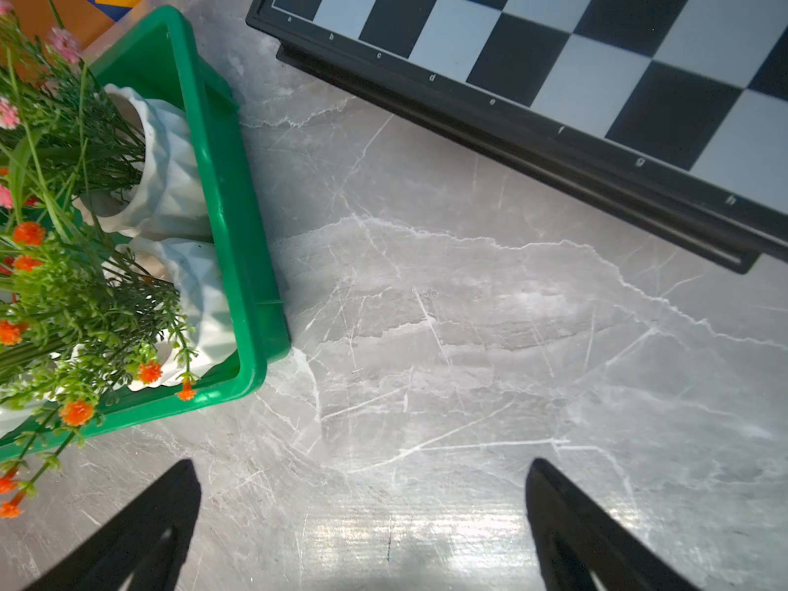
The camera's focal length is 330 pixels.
In the picture from the camera on the wrist, what's the up/down difference between the ribbed white pot at column 165, row 210 and the gripper's direction line? Report lengths in millimetres. -> up 35 mm
How do I get my jaws over to the black-and-grey chessboard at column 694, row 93? Need all three directions. Report lengths in millimetres. -> right 141 mm / up 94 mm / forward 99 mm
Tell me the sideways offset of the ribbed white pot at column 165, row 210 relative to the end effector. Report lengths in millimetres. -> left 126 mm
How much distance separates the camera from the ribbed white pot at column 165, row 210? Report lengths in millimetres. -> 211 mm
